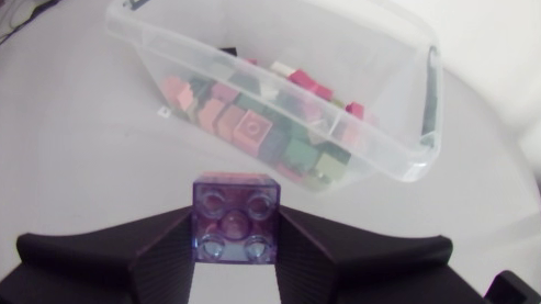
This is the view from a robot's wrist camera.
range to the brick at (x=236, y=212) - 9 centimetres
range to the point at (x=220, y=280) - 24 centimetres
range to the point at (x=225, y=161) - 30 centimetres
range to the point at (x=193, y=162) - 29 centimetres
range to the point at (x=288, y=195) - 29 centimetres
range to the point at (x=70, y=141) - 28 centimetres
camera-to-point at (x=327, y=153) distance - 19 centimetres
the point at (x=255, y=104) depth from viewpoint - 18 centimetres
